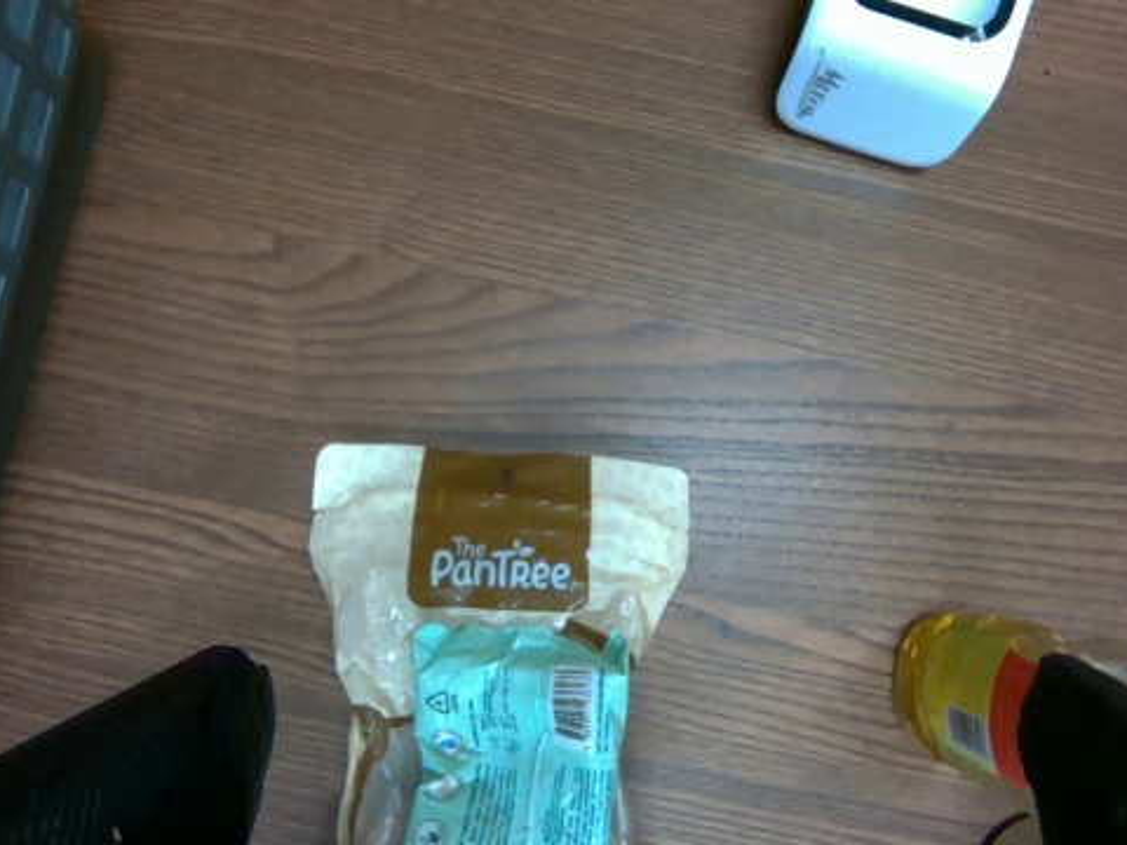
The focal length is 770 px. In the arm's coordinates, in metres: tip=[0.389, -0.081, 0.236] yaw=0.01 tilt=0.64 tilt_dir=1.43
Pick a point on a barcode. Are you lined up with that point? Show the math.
Barcode: at (574, 679)
Where the gripper would land if lowered vertically: (569, 602)
Offset right in the picture ≈ 0.002 m
Offset up in the picture ≈ -0.026 m
Picture right, in the arm's axes = (cos(yaw), sin(yaw)) = (cos(0.01), sin(0.01)) = (1.000, 0.010)
Picture up, in the arm's axes = (-sin(yaw), cos(yaw)) = (-0.010, 1.000)
Move = offset right × picture right + offset up × picture up = 0.002 × (1.000, 0.010) + (-0.026) × (-0.010, 1.000) = (0.002, -0.026) m
Target = tip + move = (0.389, -0.081) + (0.002, -0.026) = (0.391, -0.107) m
Length of the move = √(0.002² + (-0.026)²) = 0.026 m
Lined up (within 0.02 m)? 0.026 ≥ 0.02, so no
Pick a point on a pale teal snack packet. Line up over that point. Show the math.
Pale teal snack packet: at (522, 693)
Where the gripper would land if lowered vertically: (569, 602)
Offset right in the picture ≈ -0.016 m
Offset up in the picture ≈ -0.031 m
Picture right, in the arm's axes = (cos(yaw), sin(yaw)) = (cos(0.01), sin(0.01)) = (1.000, 0.010)
Picture up, in the arm's axes = (-sin(yaw), cos(yaw)) = (-0.010, 1.000)
Move = offset right × picture right + offset up × picture up = -0.016 × (1.000, 0.010) + (-0.031) × (-0.010, 1.000) = (-0.016, -0.031) m
Target = tip + move = (0.389, -0.081) + (-0.016, -0.031) = (0.373, -0.112) m
Length of the move = √((-0.016)² + (-0.031)²) = 0.035 m
Lined up before the move (within 0.02 m)? 0.035 ≥ 0.02, so no
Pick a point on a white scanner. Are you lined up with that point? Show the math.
White scanner: at (898, 69)
Where the gripper would land if lowered vertically: (569, 602)
Offset right in the picture ≈ 0.134 m
Offset up in the picture ≈ 0.223 m
Picture right, in the arm's axes = (cos(yaw), sin(yaw)) = (cos(0.01), sin(0.01)) = (1.000, 0.010)
Picture up, in the arm's axes = (-sin(yaw), cos(yaw)) = (-0.010, 1.000)
Move = offset right × picture right + offset up × picture up = 0.134 × (1.000, 0.010) + 0.223 × (-0.010, 1.000) = (0.132, 0.224) m
Target = tip + move = (0.389, -0.081) + (0.132, 0.224) = (0.521, 0.143) m
Length of the move = √(0.132² + 0.224²) = 0.260 m
Lined up (within 0.02 m)? 0.260 ≥ 0.02, so no
